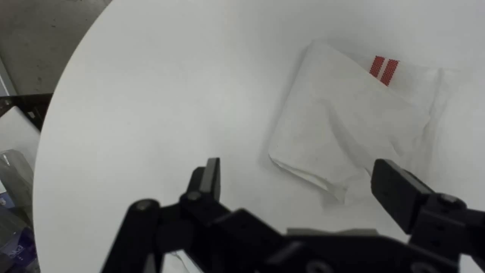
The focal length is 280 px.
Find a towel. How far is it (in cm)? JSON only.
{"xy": [354, 118], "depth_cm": 32.0}
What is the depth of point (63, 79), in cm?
40.5
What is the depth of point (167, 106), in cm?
38.3
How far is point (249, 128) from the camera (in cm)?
36.7
